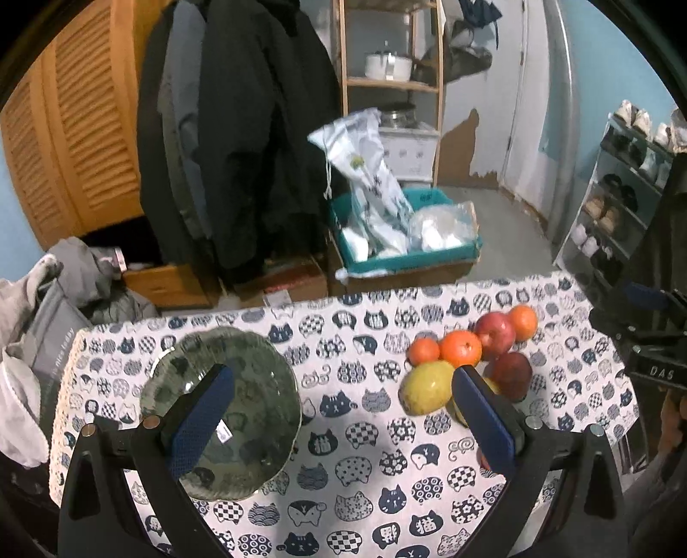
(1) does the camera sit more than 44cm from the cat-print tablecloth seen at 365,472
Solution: no
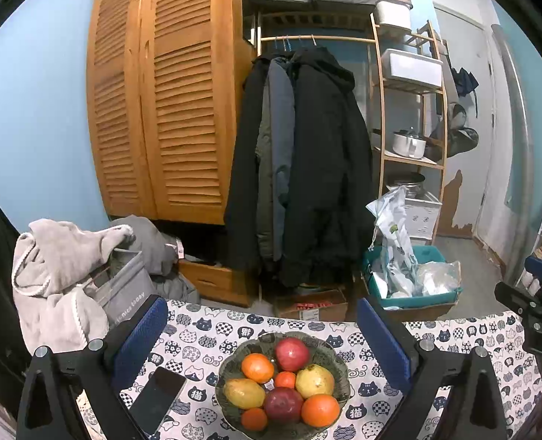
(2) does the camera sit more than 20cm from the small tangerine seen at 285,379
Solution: yes
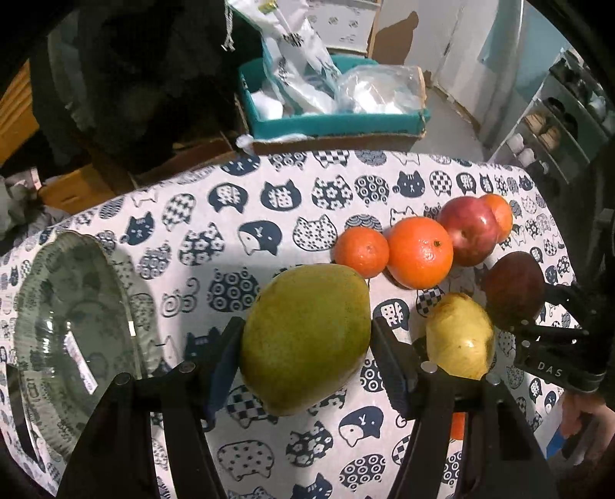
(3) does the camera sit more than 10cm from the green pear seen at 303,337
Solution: no
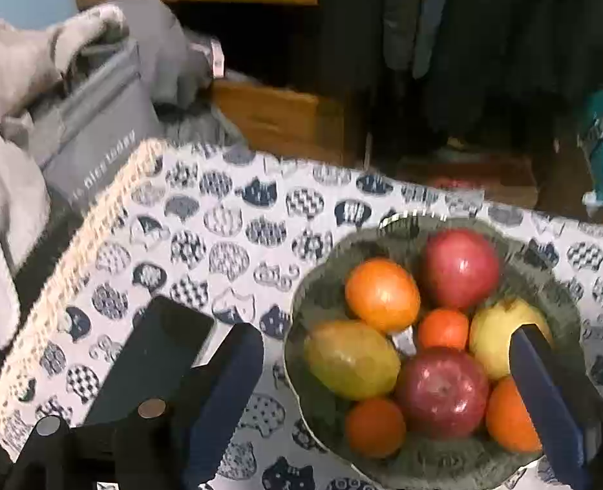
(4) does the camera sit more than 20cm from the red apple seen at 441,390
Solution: yes
